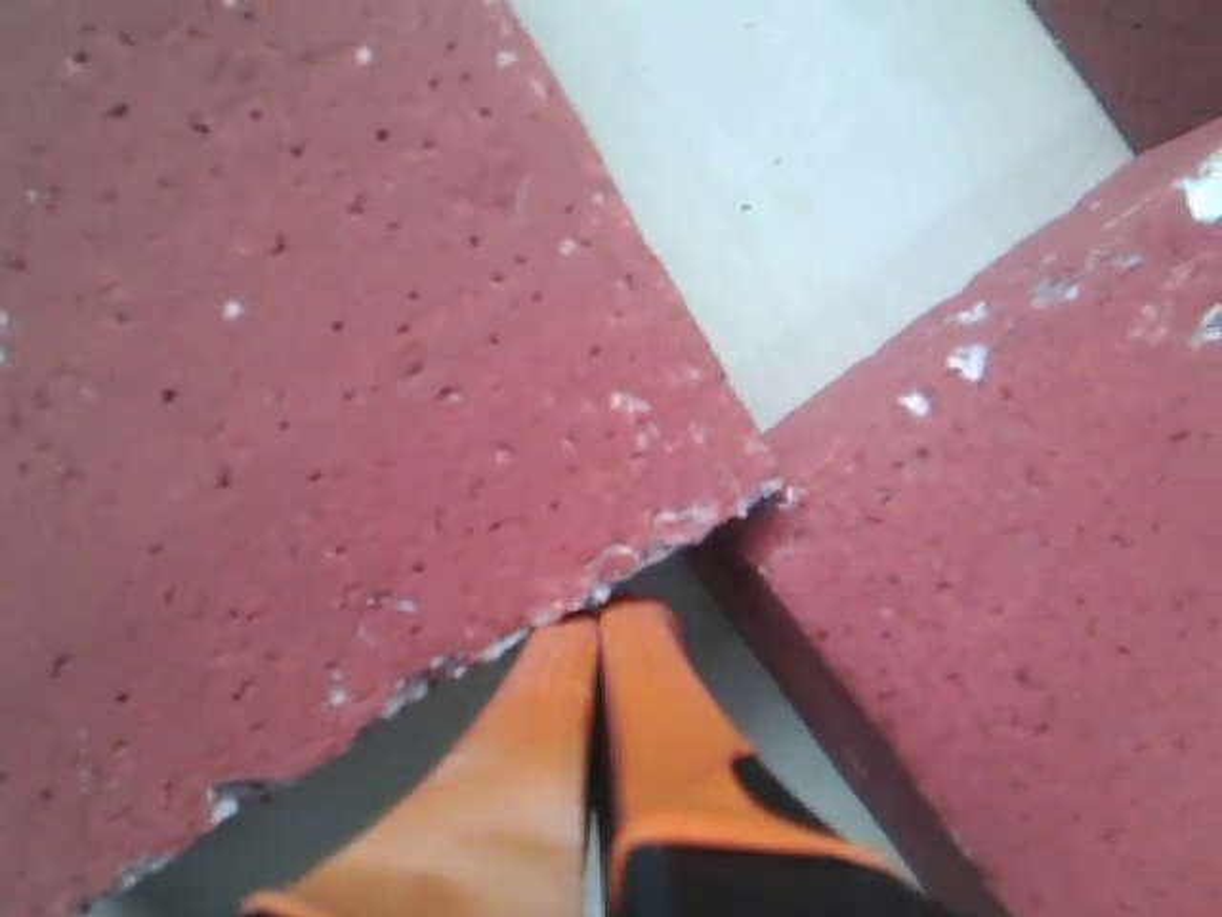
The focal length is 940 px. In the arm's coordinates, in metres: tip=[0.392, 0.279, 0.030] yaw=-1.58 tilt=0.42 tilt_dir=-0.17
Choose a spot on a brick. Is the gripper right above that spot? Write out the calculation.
Brick: at (363, 386)
Spot straight below the gripper: (604, 667)
Offset right in the picture ~ -0.032 m
Offset up in the picture ~ 0.035 m
Picture right, in the arm's axes = (cos(yaw), sin(yaw)) = (cos(-1.58), sin(-1.58)) = (-0.009, -1.000)
Picture up, in the arm's axes = (-sin(yaw), cos(yaw)) = (1.000, -0.009)
Move = offset right * picture right + offset up * picture up = -0.032 * (-0.009, -1.000) + 0.035 * (1.000, -0.009) = (0.035, 0.032) m
Goal = tip + move = (0.392, 0.279) + (0.035, 0.032) = (0.427, 0.311) m
Distance to move = sqrt(0.035**2 + 0.032**2) = 0.047 m
Lined up (within 0.02 m)? 0.047 >= 0.02, so no
